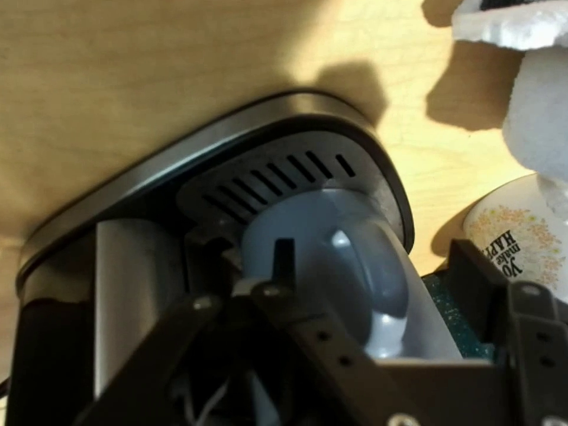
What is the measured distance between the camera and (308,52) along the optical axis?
171 millimetres

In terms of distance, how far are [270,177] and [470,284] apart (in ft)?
0.311

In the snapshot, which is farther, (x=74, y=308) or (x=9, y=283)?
(x=9, y=283)

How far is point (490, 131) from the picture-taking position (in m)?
0.235

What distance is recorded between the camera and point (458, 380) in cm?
9.0

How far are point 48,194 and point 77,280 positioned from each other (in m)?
0.041

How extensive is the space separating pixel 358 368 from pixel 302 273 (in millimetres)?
98

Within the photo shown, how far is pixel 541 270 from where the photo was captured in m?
0.248

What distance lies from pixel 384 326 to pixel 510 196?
6.66 inches

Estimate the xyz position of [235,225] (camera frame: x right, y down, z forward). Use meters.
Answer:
(-0.024, 0.006, 0.215)

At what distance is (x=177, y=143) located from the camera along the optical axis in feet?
0.623

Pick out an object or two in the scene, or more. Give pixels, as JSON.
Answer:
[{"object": "gray cup", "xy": [289, 232]}]

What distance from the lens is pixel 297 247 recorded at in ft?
0.622

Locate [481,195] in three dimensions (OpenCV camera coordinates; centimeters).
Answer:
(13.2, -1.2, 28.7)

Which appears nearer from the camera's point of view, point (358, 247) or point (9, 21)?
point (9, 21)

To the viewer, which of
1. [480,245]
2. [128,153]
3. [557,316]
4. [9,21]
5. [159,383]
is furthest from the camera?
[480,245]

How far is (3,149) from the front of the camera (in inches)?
6.90

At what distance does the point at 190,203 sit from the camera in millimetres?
198
